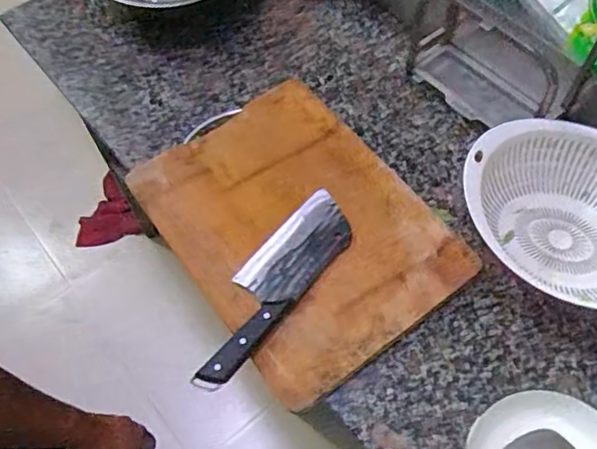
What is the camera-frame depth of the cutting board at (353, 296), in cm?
74.7
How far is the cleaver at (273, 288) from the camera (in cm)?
69.5
